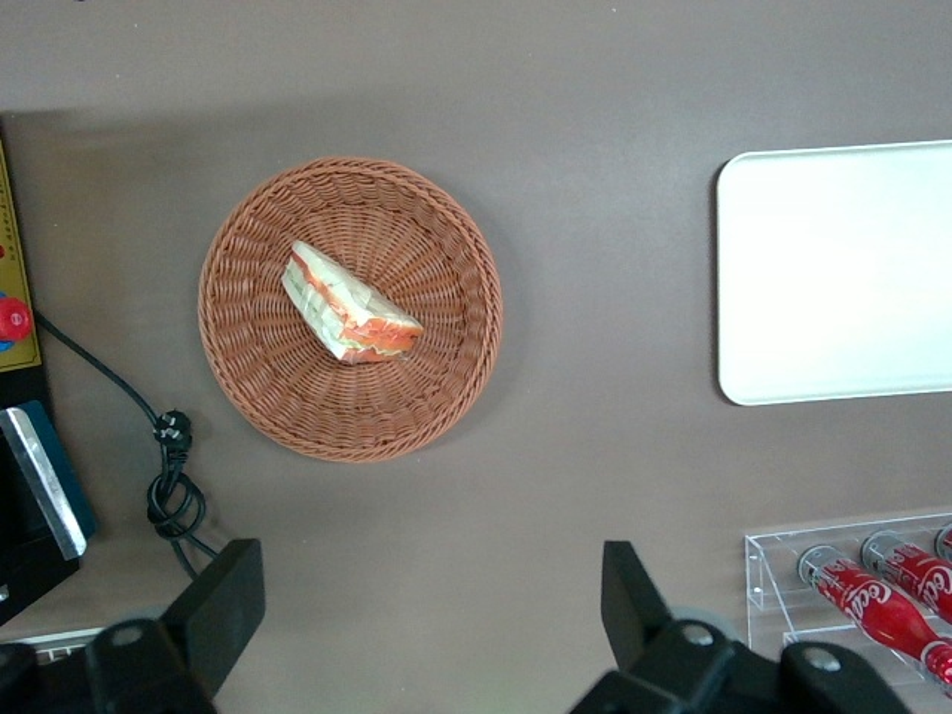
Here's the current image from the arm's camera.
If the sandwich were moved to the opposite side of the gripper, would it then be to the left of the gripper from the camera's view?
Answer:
no
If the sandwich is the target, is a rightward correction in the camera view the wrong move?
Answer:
yes
